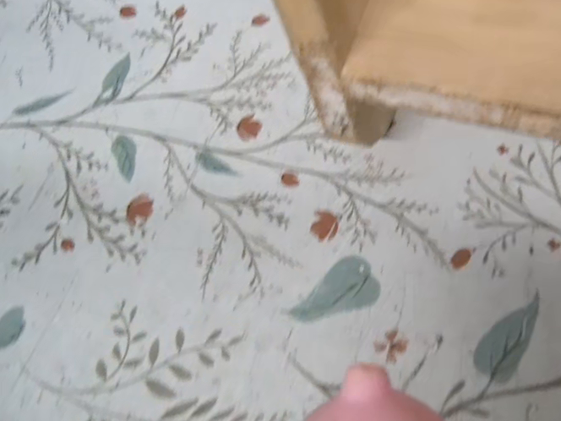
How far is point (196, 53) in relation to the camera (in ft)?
0.888

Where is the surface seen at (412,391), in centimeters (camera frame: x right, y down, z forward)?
(4.4, 5.5, 18.6)

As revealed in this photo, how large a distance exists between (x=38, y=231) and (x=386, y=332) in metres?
0.148

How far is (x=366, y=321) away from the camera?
0.199 metres

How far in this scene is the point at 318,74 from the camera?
16.6 centimetres

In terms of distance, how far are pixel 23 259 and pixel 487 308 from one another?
181mm

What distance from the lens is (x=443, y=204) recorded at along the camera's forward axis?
20.7 cm

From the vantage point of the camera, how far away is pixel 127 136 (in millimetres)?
262

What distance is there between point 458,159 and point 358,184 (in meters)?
0.040

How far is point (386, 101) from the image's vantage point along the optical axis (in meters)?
0.163

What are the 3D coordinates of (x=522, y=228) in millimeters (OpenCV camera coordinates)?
(88, 6, 194)

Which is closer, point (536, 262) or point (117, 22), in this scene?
point (536, 262)

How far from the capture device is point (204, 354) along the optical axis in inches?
8.39

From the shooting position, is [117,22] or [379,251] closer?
[379,251]

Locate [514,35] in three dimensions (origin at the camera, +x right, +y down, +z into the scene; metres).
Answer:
(0.066, -0.046, 0.148)

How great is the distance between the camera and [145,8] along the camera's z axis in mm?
292

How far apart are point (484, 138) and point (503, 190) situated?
0.022m

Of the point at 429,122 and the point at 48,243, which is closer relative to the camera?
the point at 429,122

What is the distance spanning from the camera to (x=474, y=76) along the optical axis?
14.7cm

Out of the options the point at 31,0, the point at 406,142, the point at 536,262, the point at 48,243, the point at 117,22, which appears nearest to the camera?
the point at 536,262

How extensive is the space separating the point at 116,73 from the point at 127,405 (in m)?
0.141

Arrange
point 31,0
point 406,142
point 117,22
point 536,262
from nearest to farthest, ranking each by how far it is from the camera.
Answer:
point 536,262, point 406,142, point 117,22, point 31,0

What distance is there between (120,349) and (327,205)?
88 mm
